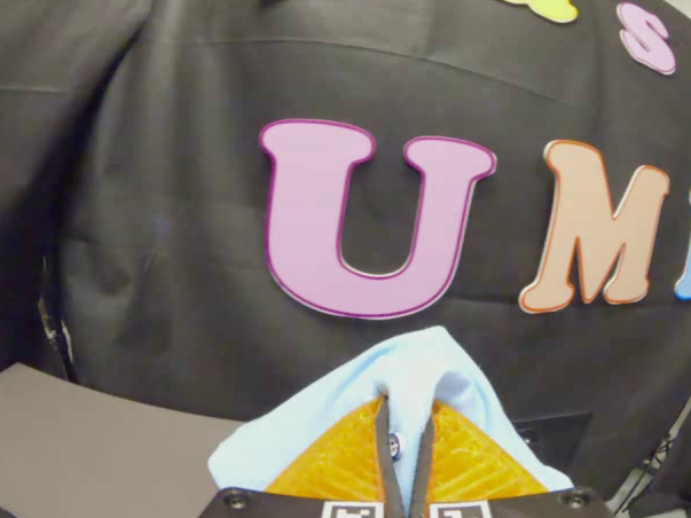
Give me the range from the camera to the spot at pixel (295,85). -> 0.468 meters.
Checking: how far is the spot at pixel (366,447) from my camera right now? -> 0.095 meters.
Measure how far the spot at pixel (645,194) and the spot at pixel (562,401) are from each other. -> 0.475 meters.
